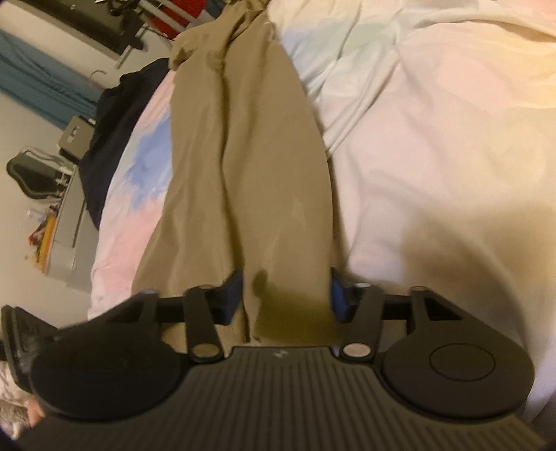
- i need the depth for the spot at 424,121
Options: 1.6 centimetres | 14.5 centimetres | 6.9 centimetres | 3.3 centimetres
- 14.5 centimetres
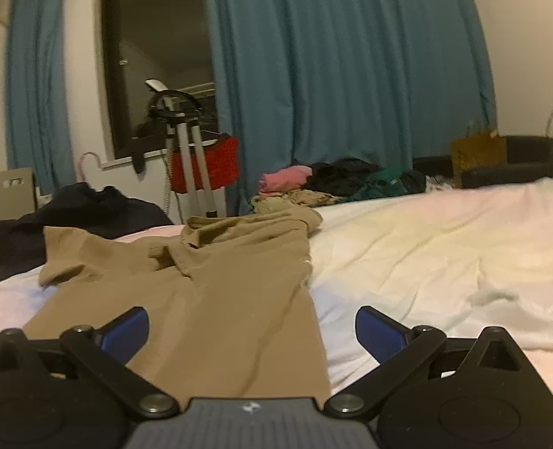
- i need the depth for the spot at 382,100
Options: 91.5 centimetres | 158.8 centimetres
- 158.8 centimetres
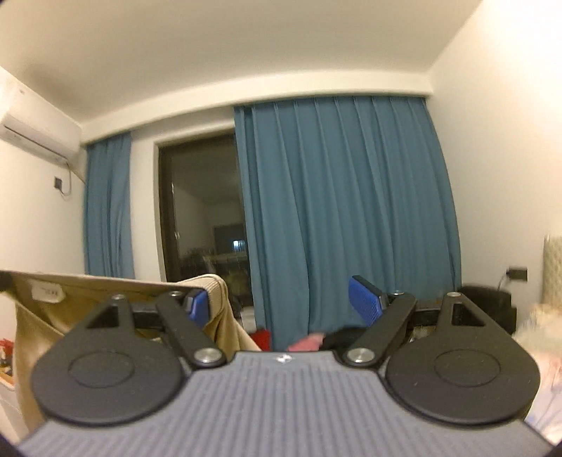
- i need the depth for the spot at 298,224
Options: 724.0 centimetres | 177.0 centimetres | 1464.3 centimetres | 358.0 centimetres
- 177.0 centimetres
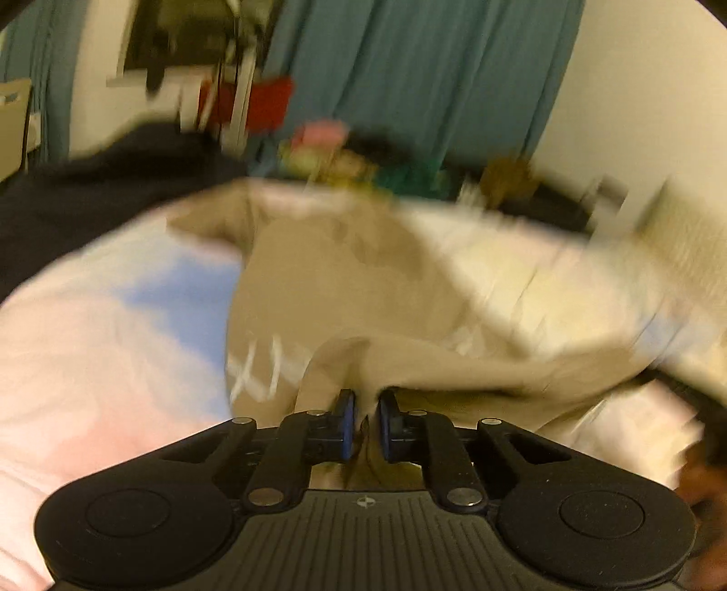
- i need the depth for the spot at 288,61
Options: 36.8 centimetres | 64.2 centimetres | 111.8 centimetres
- 111.8 centimetres
